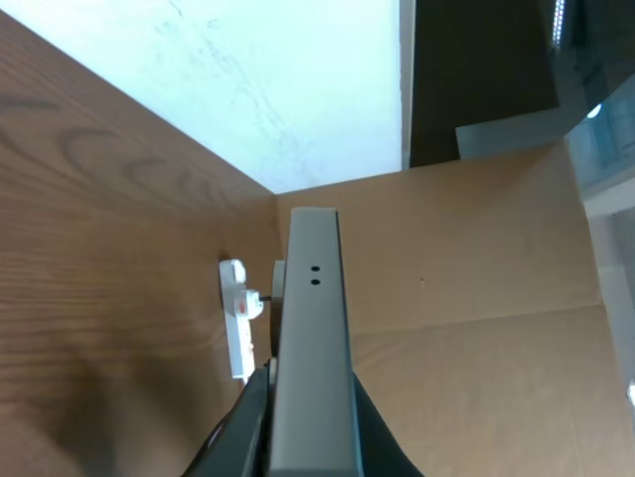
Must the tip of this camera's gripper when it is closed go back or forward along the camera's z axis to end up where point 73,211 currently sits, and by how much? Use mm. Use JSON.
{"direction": "forward", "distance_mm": 338}

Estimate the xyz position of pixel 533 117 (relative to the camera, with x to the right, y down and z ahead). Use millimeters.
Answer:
(541, -303, 1069)

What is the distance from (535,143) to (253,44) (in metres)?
0.842

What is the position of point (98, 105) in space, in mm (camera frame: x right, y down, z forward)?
(-255, -155, 498)

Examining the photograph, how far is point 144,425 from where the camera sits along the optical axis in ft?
1.605

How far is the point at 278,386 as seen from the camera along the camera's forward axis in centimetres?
7.6

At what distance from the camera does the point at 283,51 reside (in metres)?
0.515

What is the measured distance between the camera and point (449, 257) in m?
1.090

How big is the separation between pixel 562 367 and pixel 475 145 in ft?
1.895

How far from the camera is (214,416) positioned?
0.663 metres

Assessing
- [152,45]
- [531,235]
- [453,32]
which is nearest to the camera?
[152,45]

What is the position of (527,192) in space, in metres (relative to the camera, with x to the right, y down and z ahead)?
(0.517, -0.113, 1.056)

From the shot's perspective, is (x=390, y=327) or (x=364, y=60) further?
(x=390, y=327)

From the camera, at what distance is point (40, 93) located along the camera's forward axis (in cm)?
41.1

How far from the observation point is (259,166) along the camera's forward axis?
94.2cm

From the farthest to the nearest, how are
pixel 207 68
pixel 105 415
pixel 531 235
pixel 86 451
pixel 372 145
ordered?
pixel 531 235, pixel 372 145, pixel 207 68, pixel 105 415, pixel 86 451

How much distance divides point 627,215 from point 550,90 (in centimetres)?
296.9

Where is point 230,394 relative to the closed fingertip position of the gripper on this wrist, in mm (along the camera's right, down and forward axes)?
(-147, 231, 635)

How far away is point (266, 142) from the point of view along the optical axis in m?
0.808

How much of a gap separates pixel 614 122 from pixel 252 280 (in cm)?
319.2

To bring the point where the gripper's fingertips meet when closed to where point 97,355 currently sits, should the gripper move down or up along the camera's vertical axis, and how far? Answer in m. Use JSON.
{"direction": "down", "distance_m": 0.085}

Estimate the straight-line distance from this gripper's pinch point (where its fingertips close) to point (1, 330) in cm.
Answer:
34.7

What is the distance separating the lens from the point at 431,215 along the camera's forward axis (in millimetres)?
1111

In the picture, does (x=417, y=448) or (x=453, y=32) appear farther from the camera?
(x=417, y=448)

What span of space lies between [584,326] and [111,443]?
1012 millimetres

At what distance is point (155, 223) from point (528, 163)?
0.900 m

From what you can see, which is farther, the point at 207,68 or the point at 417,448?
the point at 417,448
